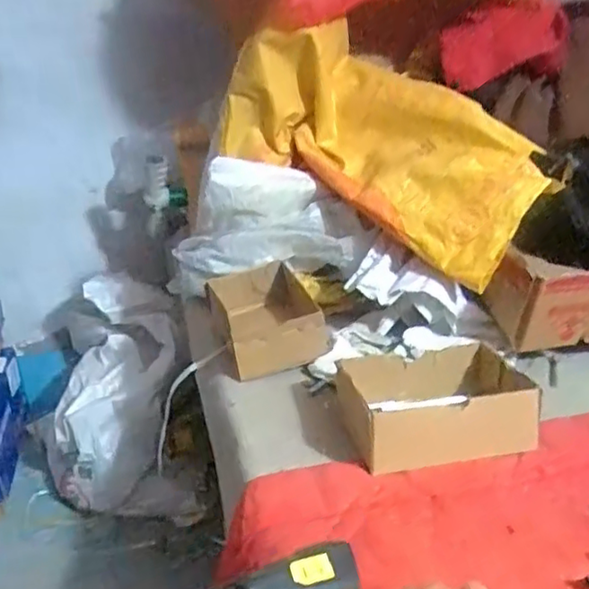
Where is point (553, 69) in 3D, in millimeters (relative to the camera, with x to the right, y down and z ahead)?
(441, -383, 1063)

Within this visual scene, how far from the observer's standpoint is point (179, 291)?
100.3 cm

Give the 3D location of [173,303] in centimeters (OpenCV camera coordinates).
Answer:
(-22.8, 1.6, 117.9)

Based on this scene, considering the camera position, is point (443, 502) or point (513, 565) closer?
point (513, 565)

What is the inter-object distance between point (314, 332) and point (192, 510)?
55.7 centimetres

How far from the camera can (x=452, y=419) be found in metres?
0.629

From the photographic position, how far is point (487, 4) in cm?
101.3

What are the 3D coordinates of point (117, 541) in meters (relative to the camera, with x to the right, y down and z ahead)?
(-0.309, 0.431, 1.088)

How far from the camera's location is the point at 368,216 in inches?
34.37

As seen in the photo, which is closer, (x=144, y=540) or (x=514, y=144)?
(x=514, y=144)

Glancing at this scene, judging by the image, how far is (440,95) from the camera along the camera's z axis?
1.000m

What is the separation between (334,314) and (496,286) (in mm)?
249

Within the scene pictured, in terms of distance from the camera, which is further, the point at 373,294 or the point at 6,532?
the point at 6,532

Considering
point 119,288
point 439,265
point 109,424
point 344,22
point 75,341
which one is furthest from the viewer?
point 75,341

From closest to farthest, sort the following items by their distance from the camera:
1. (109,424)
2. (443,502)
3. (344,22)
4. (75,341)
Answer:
(443,502)
(344,22)
(109,424)
(75,341)

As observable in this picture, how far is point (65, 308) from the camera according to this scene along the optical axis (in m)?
1.393

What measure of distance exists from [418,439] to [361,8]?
654 millimetres

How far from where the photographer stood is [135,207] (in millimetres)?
1371

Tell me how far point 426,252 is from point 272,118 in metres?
0.344

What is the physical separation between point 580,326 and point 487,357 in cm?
13.5

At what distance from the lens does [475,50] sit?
1.056m

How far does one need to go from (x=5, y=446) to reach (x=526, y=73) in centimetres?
115.9

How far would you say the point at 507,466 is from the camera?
62.3 cm
